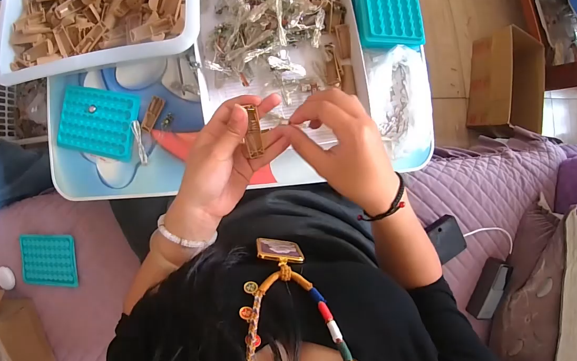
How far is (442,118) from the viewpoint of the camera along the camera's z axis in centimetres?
107.8

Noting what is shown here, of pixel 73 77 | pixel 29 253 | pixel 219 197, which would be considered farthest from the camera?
pixel 29 253

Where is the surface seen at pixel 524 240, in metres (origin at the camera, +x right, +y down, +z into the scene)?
(0.522, 0.145, 0.569)

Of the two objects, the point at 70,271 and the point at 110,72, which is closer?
the point at 110,72

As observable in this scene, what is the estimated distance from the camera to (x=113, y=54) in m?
0.289

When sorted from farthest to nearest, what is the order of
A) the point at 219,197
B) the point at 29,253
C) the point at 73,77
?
the point at 29,253 > the point at 73,77 > the point at 219,197

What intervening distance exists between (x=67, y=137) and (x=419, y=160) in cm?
52.3

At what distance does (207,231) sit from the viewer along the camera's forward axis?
0.309 metres

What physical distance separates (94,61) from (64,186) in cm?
22.4

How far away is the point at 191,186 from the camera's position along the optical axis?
279mm

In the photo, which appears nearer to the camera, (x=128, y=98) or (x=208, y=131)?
(x=208, y=131)

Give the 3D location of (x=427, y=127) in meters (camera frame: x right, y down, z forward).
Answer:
(0.213, -0.077, 0.459)

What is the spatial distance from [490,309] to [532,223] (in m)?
0.208

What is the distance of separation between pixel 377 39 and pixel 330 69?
0.259 ft

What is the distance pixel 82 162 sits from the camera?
1.321ft

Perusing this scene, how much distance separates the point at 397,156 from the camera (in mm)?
435

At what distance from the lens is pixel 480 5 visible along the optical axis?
1031 mm

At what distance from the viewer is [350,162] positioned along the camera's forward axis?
262 millimetres

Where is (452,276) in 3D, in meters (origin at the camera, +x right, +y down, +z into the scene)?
(0.335, 0.201, 0.583)

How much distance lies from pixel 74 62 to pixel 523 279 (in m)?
0.870

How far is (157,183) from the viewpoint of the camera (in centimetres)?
42.4

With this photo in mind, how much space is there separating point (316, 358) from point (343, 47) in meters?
0.381

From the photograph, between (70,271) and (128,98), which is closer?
(128,98)
